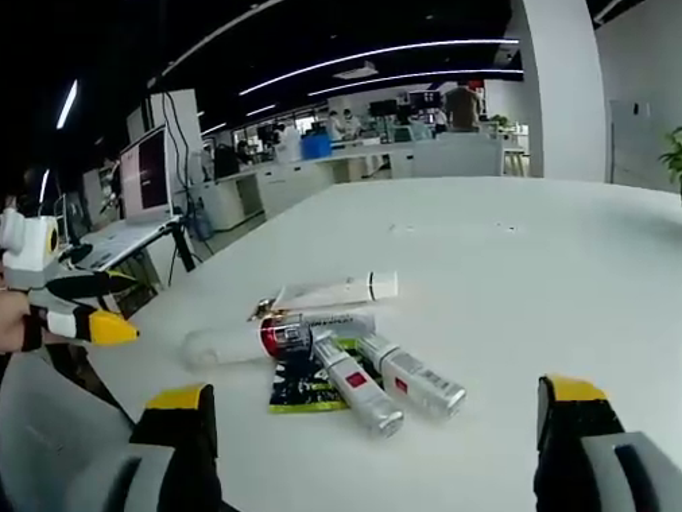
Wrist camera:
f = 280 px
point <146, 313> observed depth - 19.1 inches
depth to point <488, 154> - 41.3 inches
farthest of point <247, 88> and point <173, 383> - Point <247, 88>
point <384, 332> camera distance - 12.9 inches
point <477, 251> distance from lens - 18.1 inches
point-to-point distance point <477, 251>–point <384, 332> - 9.8 inches
